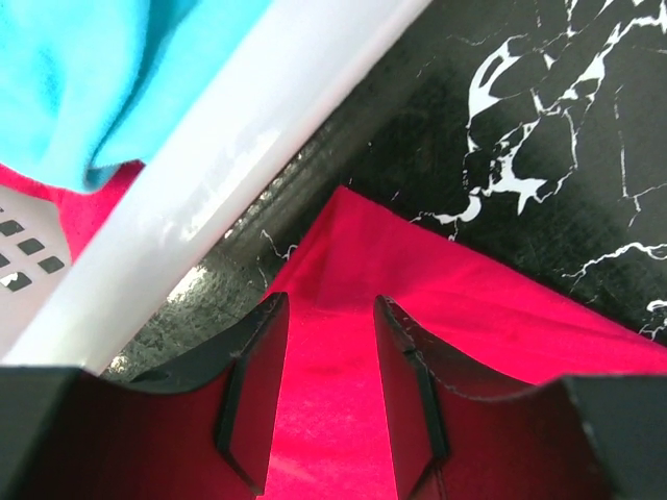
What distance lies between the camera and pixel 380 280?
0.534 ft

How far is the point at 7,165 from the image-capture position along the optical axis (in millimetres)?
109

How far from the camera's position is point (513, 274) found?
0.508ft

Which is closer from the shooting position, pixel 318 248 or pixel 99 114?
pixel 99 114

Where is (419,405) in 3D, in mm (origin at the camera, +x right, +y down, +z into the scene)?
(15, 27, 72)

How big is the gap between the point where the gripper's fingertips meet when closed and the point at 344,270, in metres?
0.020

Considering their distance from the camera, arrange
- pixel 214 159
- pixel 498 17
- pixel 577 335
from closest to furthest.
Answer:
pixel 214 159, pixel 498 17, pixel 577 335

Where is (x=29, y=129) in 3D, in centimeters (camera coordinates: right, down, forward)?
(-7.4, -3.0, 9.8)

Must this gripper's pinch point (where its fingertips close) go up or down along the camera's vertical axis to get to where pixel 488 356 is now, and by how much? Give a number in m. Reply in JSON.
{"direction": "down", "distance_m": 0.023}

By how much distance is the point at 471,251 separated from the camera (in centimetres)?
15.5

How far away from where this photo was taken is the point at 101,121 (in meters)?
0.087

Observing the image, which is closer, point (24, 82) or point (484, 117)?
point (24, 82)

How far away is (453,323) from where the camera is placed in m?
0.163

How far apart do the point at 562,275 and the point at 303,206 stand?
0.103 m

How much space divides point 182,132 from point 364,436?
0.155 meters

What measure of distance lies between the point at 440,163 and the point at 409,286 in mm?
49

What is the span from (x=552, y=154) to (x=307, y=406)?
0.143 meters

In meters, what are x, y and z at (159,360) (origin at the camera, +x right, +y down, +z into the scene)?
(-0.081, 0.049, 0.186)

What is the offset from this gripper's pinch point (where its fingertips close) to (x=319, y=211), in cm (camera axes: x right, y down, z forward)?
(-0.4, -3.6, 1.0)

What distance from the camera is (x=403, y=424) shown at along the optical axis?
8.8 centimetres

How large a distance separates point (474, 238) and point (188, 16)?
0.389ft

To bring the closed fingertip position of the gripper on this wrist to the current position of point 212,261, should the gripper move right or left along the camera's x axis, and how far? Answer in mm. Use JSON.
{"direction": "left", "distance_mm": 50}

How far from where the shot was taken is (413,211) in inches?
6.12

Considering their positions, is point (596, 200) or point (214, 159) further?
point (596, 200)

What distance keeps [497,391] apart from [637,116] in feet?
0.417

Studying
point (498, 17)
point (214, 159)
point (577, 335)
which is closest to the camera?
point (214, 159)

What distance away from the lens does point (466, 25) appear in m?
0.137
